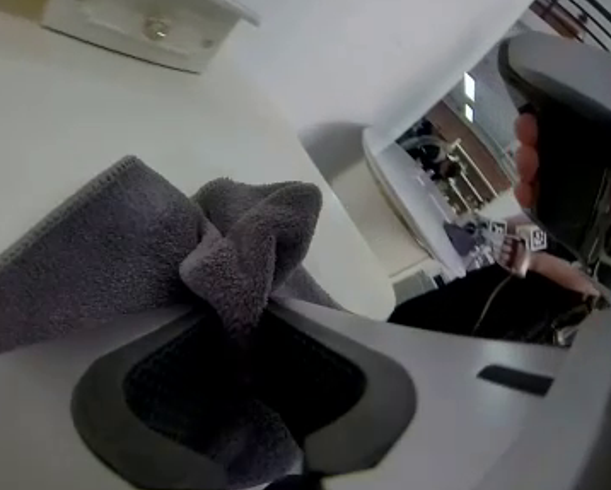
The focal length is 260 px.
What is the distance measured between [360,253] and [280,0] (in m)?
0.411

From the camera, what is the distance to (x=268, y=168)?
238mm

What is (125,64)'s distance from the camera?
5.67 inches

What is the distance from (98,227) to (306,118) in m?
0.704

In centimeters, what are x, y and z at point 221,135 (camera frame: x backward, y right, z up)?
(-20.5, -7.3, 9.6)

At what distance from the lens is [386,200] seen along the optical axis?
71.6 cm

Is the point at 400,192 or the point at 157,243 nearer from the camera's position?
the point at 157,243

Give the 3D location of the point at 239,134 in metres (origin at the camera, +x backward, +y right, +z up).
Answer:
(-0.228, -0.061, 0.107)

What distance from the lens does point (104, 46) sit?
12.6 centimetres

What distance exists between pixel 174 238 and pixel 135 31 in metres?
0.183

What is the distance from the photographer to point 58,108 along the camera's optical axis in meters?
0.092

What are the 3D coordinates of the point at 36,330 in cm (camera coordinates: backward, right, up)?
(-7.8, -11.4, -4.8)

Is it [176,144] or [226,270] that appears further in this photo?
[176,144]

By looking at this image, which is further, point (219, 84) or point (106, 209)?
point (219, 84)

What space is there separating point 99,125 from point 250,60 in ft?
1.269

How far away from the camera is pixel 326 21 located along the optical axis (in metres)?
0.397

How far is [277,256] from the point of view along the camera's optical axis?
0.114 metres

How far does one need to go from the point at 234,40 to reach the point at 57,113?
1.187 ft

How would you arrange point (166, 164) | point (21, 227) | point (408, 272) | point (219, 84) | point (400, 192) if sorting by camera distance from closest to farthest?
point (21, 227), point (166, 164), point (219, 84), point (400, 192), point (408, 272)

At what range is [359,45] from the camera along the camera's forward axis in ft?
1.697

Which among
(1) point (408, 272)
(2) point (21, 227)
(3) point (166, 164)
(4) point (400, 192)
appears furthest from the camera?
(1) point (408, 272)

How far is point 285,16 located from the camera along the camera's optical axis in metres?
0.339

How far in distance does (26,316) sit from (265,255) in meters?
0.115
